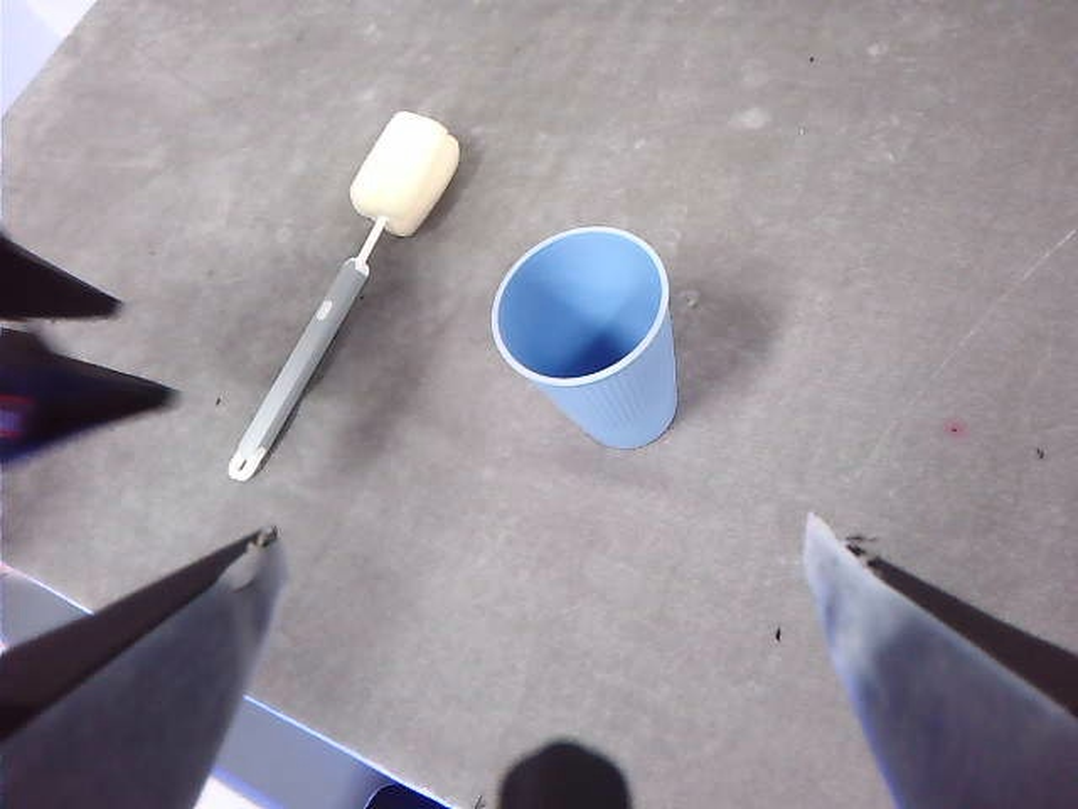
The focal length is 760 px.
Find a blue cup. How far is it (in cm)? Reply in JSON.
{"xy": [581, 307], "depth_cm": 39.9}
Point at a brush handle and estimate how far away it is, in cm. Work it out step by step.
Position in the image: (293, 378)
Edges: (236, 477), (360, 261)
Apparent size = sqrt((360 - 236)^2 + (477 - 261)^2) = 249 px
Real size ≈ 16.1 cm
Distance = focal length * real size / apparent size = 760 * 16.1 / 249 = 49.1 cm
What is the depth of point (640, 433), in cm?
39.9
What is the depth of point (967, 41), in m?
0.468
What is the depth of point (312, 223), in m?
0.569
